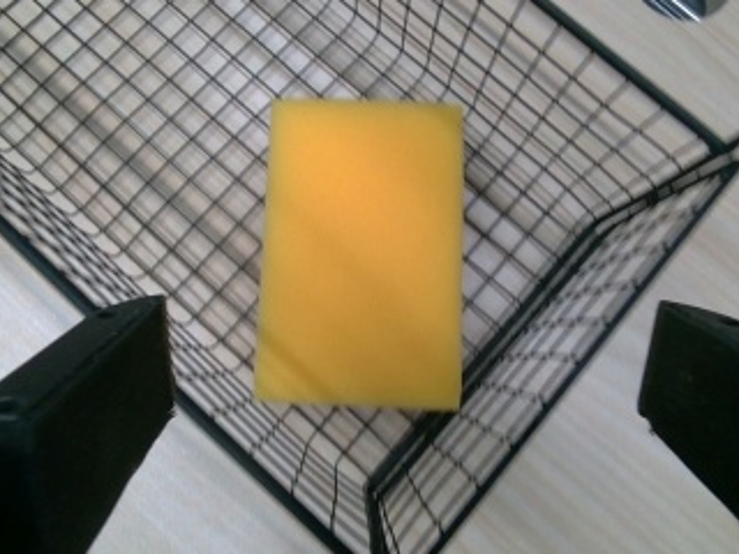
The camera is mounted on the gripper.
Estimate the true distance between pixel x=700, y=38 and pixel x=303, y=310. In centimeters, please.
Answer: 22.1 centimetres
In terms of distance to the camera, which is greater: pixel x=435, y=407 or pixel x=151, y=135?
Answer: pixel x=151, y=135
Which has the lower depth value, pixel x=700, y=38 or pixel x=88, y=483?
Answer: pixel x=88, y=483
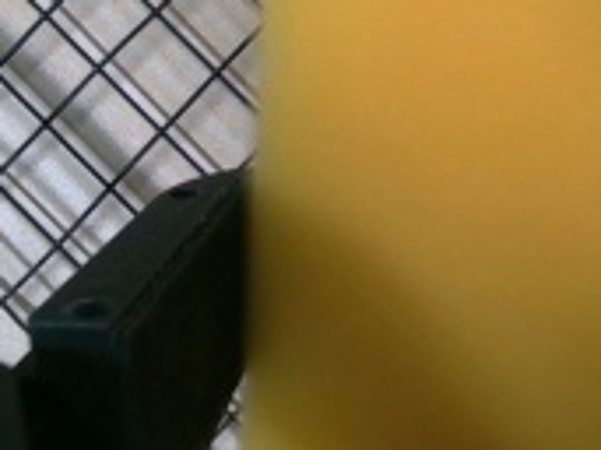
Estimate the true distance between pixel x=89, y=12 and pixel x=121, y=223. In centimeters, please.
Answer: 3.5 centimetres
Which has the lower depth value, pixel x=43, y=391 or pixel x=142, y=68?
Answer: pixel x=43, y=391
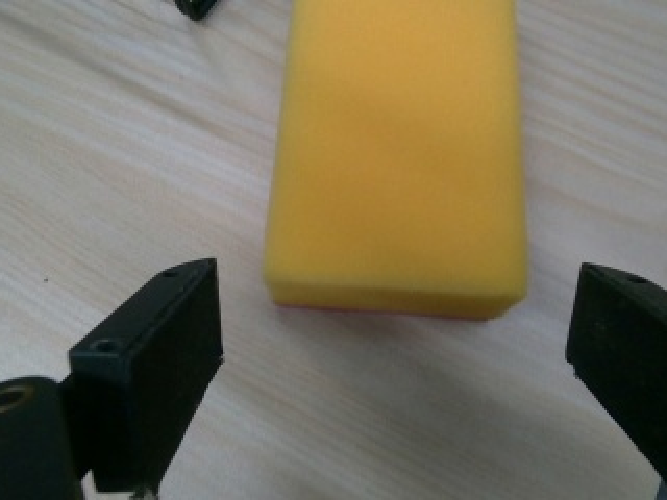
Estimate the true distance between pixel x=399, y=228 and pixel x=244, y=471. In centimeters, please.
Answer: 8.1 centimetres
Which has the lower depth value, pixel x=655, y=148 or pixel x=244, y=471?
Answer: pixel x=244, y=471
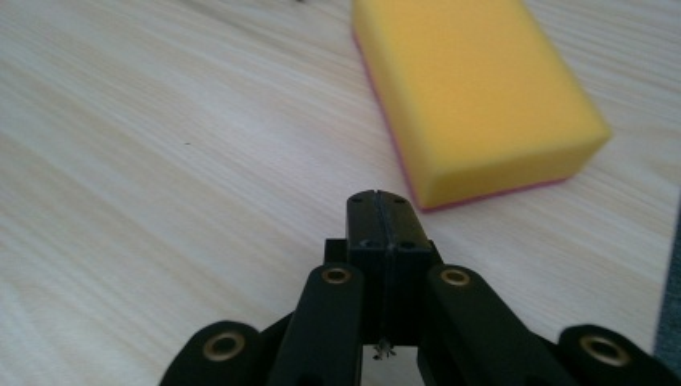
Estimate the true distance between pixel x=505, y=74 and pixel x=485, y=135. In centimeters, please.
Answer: 3.1 centimetres
